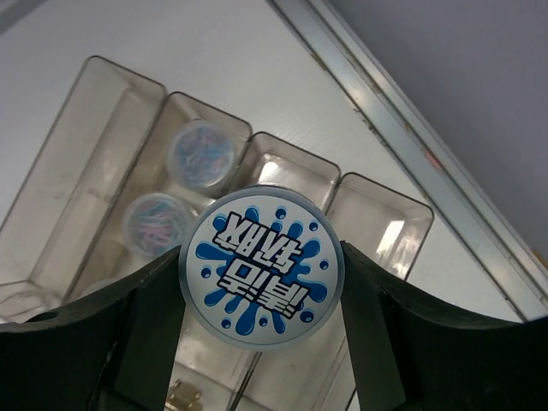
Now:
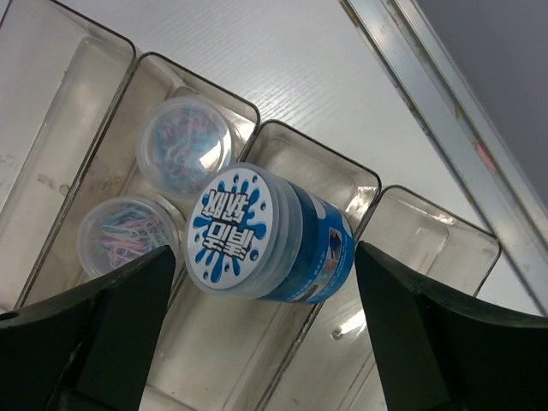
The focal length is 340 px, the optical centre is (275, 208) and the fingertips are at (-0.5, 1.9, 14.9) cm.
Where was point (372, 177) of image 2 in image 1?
[333, 168]
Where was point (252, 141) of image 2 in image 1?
[246, 147]
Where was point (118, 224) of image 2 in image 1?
[150, 215]
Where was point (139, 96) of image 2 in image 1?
[166, 124]
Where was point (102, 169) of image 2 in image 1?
[139, 177]
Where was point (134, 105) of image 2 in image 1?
[163, 131]
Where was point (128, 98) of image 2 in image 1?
[159, 126]
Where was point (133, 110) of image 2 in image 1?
[161, 135]
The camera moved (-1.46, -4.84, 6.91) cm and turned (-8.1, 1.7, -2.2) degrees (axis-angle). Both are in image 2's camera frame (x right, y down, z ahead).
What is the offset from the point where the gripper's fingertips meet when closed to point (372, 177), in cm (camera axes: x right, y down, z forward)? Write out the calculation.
Match in image 1: (333, 168)
Lens distortion: small
Corrected for the turn = (333, 168) rotated by (8.1, -1.7, 2.2) degrees = (327, 121)
Shift in y = 121 − 177 = -56 px
Pixels from centre = 121 − 208 = -87 px
Depth = (focal length × move down − pixels from centre × move ahead) ÷ shift = (340 × (-4.84) − (-87) × 6.91) ÷ (-56) = (-1645.6 − (-601.17)) ÷ (-56) = -1044.43 ÷ (-56) = 18.7 cm
Right of the camera = (x − centre x) × depth ÷ focal length = (372 − 275) × 18.7 ÷ 340 = 5.3 cm
Down from the camera = (y − centre y) × depth ÷ focal length = (177 − 208) × 18.7 ÷ 340 = -1.7 cm
Offset = (right, down, depth) − fingertips = (5.3, -1.7, 18.7) − (-0.5, 1.9, 14.9) = (5.8, -3.6, 3.8) cm
Would closing now pinch that exact spot? no
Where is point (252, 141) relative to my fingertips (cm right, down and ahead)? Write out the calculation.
Match in image 1: (246, 147)
Lens distortion: small
Corrected for the turn = (246, 147) rotated by (8.1, -1.7, 2.2) degrees = (238, 94)
Shift in y = 94 − 141 = -47 px
Pixels from centre = 94 − 208 = -114 px
Depth = (focal length × move down − pixels from centre × move ahead) ÷ shift = (340 × (-4.84) − (-114) × 6.91) ÷ (-47) = (-1645.6 − (-787.74)) ÷ (-47) = -857.86 ÷ (-47) = 18.3 cm
Right of the camera = (x − centre x) × depth ÷ focal length = (252 − 275) × 18.3 ÷ 340 = -1.2 cm
Down from the camera = (y − centre y) × depth ÷ focal length = (141 − 208) × 18.3 ÷ 340 = -3.6 cm
Offset = (right, down, depth) − fingertips = (-1.2, -3.6, 18.3) − (-0.5, 1.9, 14.9) = (-0.7, -5.5, 3.4) cm
Would closing now pinch that exact spot? no
